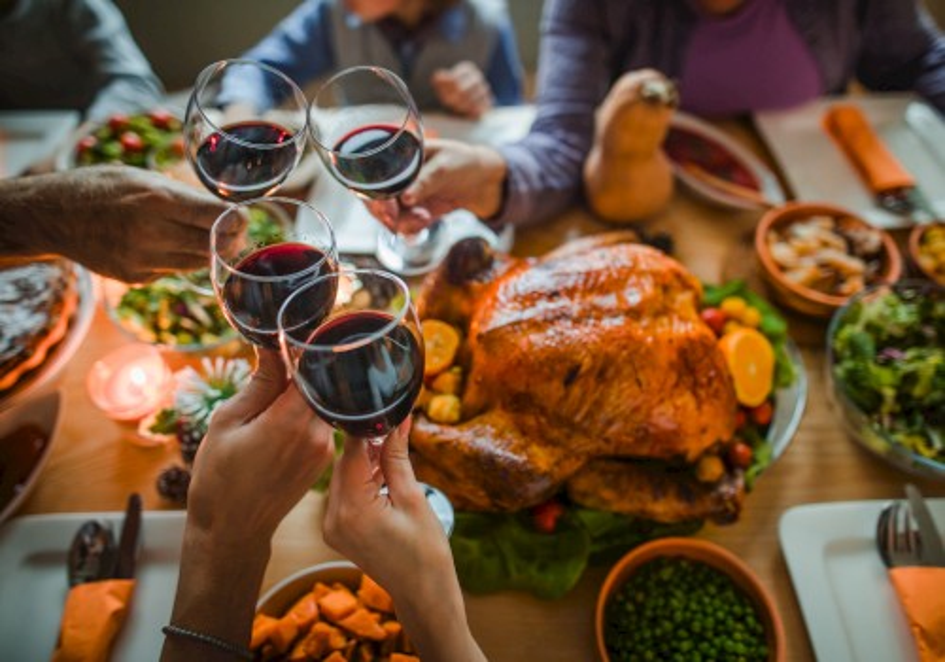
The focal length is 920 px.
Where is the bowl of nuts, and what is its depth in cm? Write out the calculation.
Position in the image: (823, 256)
Edge pixels: (755, 248), (900, 265)
Apparent span = sqrt((900 - 755)^2 + (265 - 248)^2) = 146 px
True span: about 16.5 cm
Distance from the camera = focal length * true span / apparent span = 920 * 16.5 / 146 = 104.0 cm
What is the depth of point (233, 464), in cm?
71.8
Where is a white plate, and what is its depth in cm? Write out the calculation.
Position in the image: (732, 154)
Edge pixels: (670, 123), (779, 203)
Apparent span = sqrt((779 - 670)^2 + (203 - 123)^2) = 135 px
True span: about 16.8 cm
Distance from the camera = focal length * true span / apparent span = 920 * 16.8 / 135 = 114.5 cm
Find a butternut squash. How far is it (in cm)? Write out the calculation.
Position in the image: (632, 150)
Edge pixels: (618, 222), (645, 70)
Apparent span = sqrt((645 - 618)^2 + (222 - 70)^2) = 154 px
True span: about 17.3 cm
Distance from the camera = focal length * true span / apparent span = 920 * 17.3 / 154 = 103.4 cm
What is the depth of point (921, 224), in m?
1.085
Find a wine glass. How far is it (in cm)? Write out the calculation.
Position in the image: (377, 154)
Edge pixels: (346, 69), (420, 273)
Apparent span = sqrt((420 - 346)^2 + (273 - 69)^2) = 217 px
True span: about 21.0 cm
Distance from the camera = focal length * true span / apparent span = 920 * 21.0 / 217 = 89.0 cm
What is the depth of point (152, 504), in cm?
90.7
